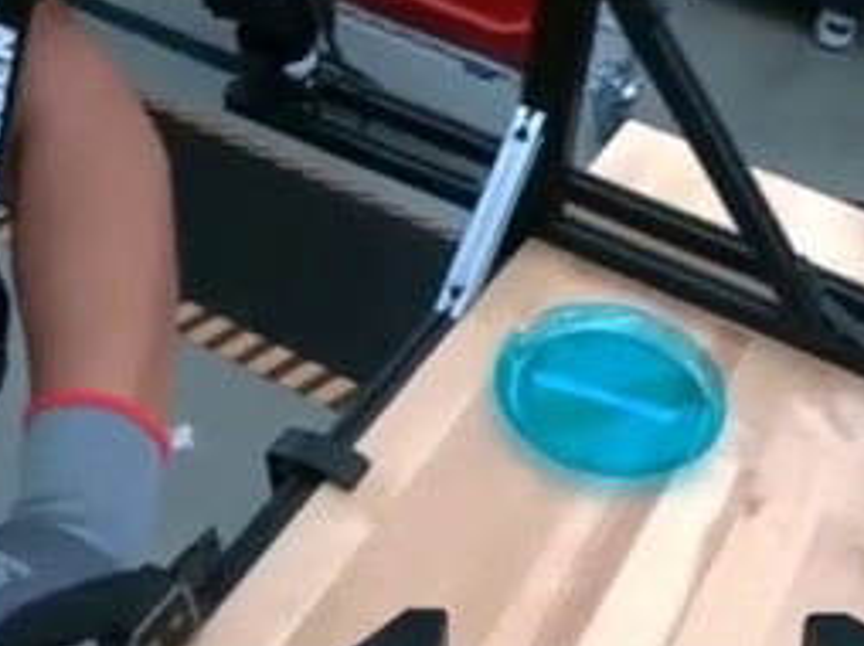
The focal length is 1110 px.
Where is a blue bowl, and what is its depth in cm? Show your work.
Location: (607, 375)
Opposite edges: (498, 392), (722, 392)
Size in the image = 722 − 498 = 224 px
Physical size ≈ 15.5 cm
Depth = focal length × physical size ÷ size in the image = 1110 × 15.5 ÷ 224 = 76.8 cm
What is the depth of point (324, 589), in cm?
62.9
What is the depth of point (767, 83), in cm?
258.7
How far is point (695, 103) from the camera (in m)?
0.714
